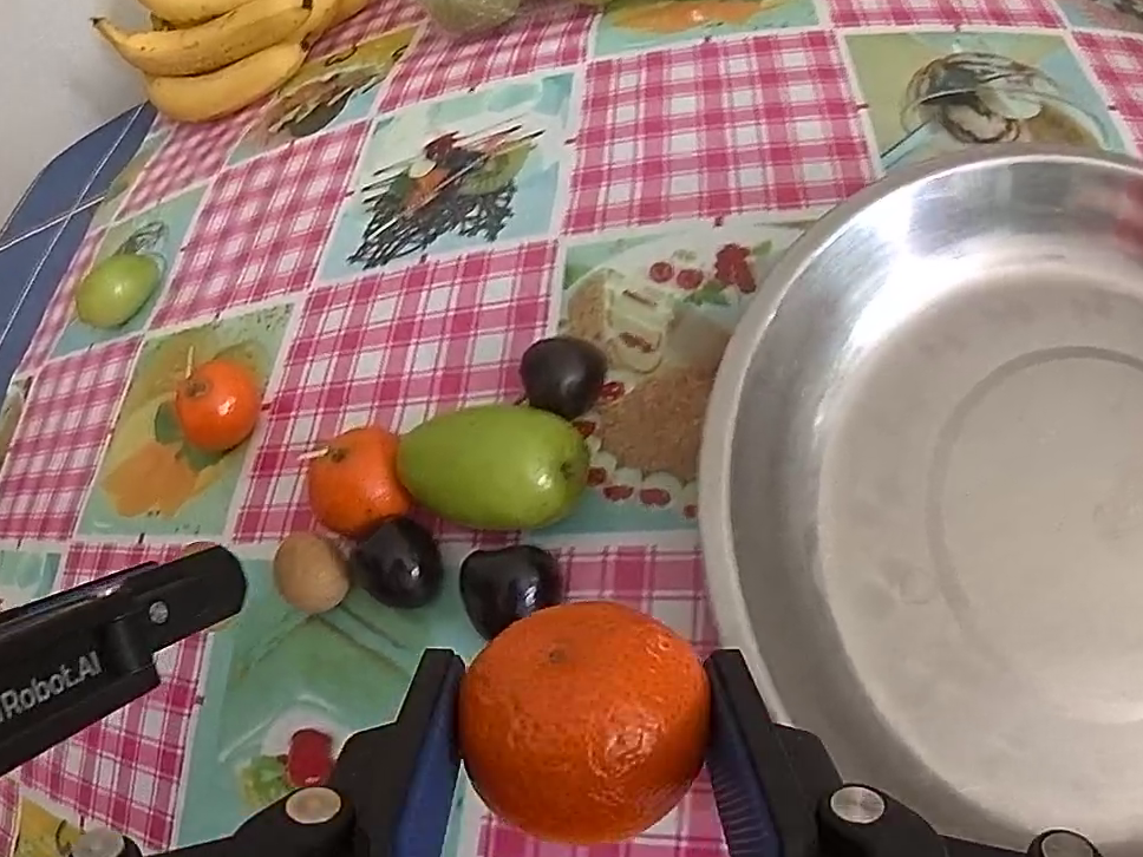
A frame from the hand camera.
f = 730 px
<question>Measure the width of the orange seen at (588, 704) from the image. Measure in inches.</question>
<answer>approx. 1.4in</answer>
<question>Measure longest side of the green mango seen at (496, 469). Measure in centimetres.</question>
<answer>approx. 5.6cm</answer>
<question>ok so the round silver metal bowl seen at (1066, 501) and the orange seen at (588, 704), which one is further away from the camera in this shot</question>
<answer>the round silver metal bowl</answer>
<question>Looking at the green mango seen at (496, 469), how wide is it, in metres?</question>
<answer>approx. 0.034m</answer>
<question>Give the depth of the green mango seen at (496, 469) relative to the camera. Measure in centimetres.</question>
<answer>approx. 19.4cm</answer>
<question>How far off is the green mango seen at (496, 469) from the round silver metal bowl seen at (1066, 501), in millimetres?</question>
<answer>approx. 160mm</answer>
